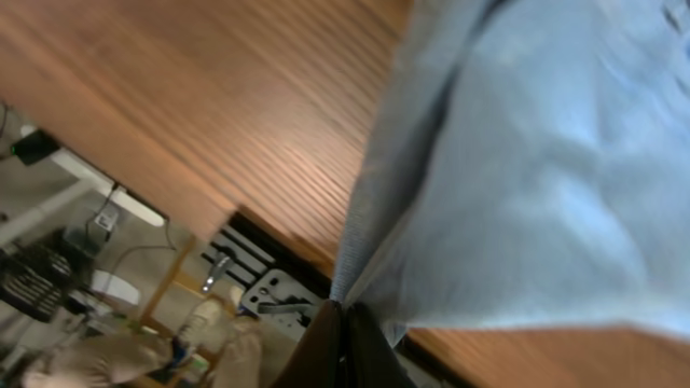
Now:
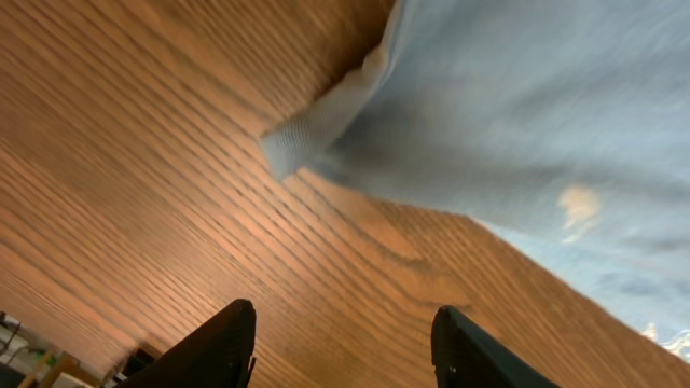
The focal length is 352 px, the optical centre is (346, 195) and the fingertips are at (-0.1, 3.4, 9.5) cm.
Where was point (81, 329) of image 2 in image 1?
[190, 198]
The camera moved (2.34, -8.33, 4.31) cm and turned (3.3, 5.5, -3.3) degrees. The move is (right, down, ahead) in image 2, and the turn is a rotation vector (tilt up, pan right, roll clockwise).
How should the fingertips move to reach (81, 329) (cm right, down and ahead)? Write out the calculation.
Same point in image 1: (190, 198)
Lens distortion: small
Corrected for the turn = (190, 198) rotated by (-3.3, -5.5, 3.3) degrees = (147, 209)
Parallax in y = 209 - 329 = -120 px
Pixels from centre = 209 - 195 = 14 px
Depth = (focal length * move down - pixels from centre * move ahead) / parallax = (352 * (-8.33) - 14 * 4.31) / (-120) = (-2932.16 - 60.34) / (-120) = -2992.5 / (-120) = 24.9 cm
Right of the camera ≈ -19.0 cm
Down from the camera ≈ 9.6 cm
From the fingertips = (right, down, depth) - fingertips = (-19.0, 9.6, 24.9) - (-0.1, 3.4, 9.5) = (-18.9, 6.2, 15.4) cm
Would the fingertips close on that exact spot? no
